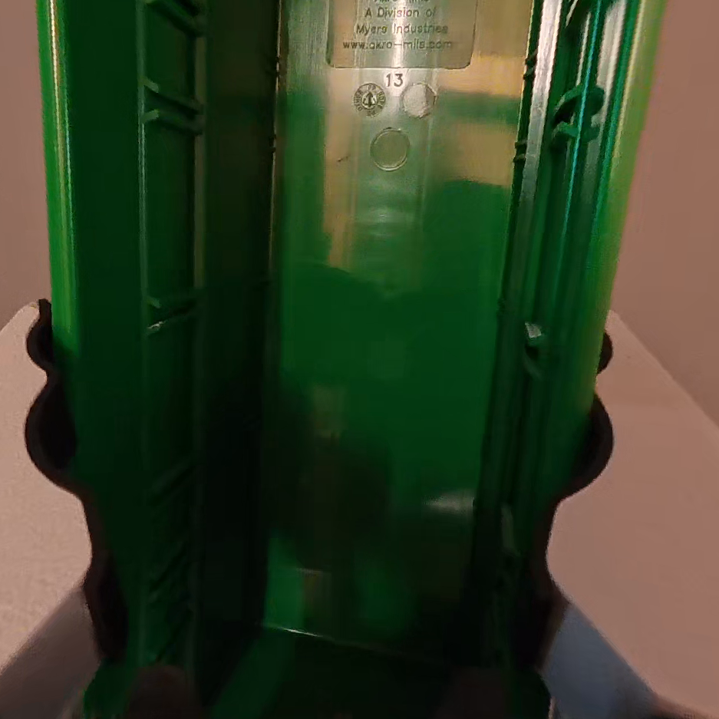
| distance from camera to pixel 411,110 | 18.1 centimeters. |
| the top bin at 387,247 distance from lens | 19.0 centimeters. |
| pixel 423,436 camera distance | 20.0 centimeters. |
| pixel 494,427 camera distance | 18.9 centimeters. |
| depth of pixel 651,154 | 24.9 centimeters. |
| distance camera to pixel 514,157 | 17.8 centimeters. |
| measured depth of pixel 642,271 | 25.8 centimeters. |
